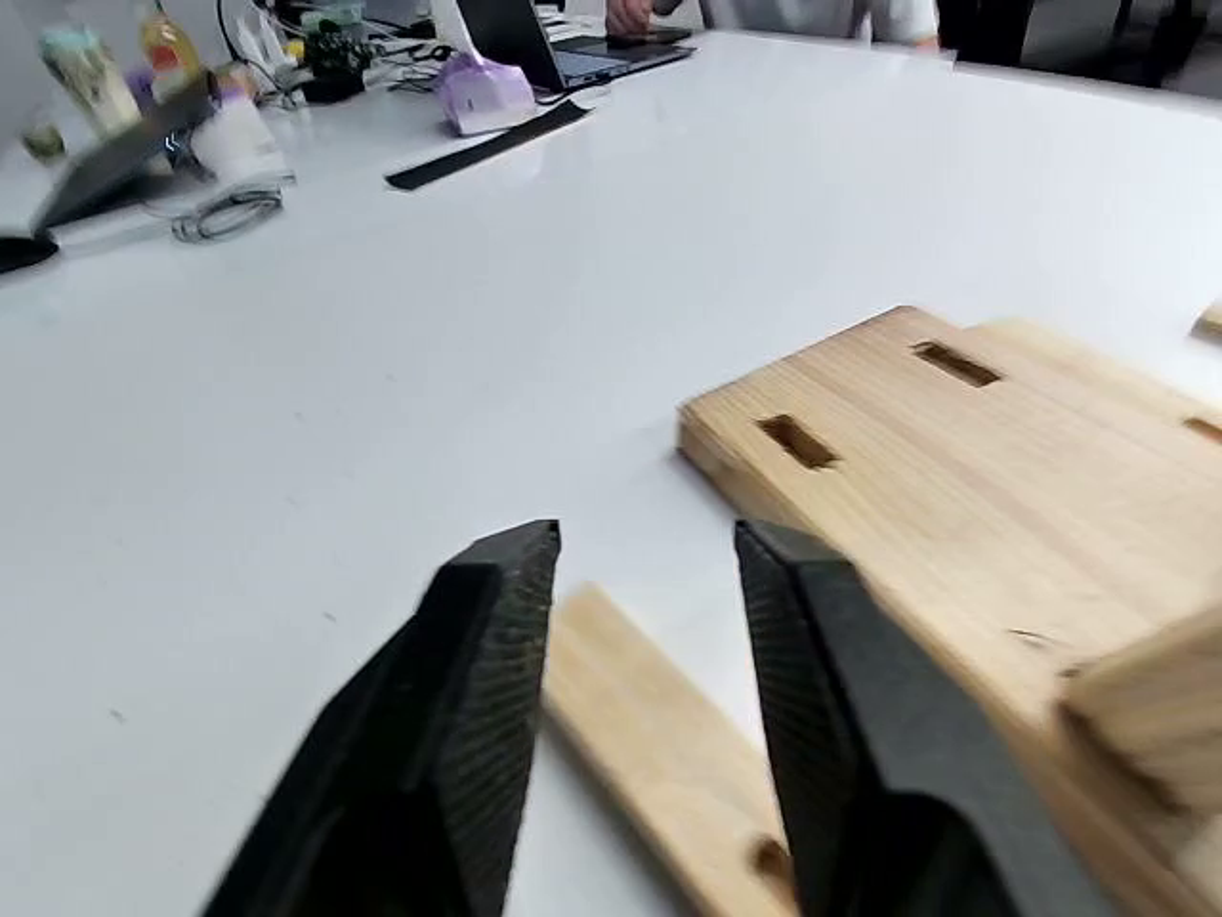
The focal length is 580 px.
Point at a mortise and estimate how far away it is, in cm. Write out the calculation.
Position in the image: (930, 352)
Endpoints: (916, 344), (992, 382)
Size in pixels = √((992 − 916)² + (382 − 344)²) = 85 px
Physical size ≈ 3.7 cm
Depth = focal length × physical size ÷ size in pixels = 580 × 3.7 ÷ 85 = 25.2 cm
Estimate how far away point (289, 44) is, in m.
0.998
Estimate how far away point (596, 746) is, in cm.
16.6
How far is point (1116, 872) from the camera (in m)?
0.133
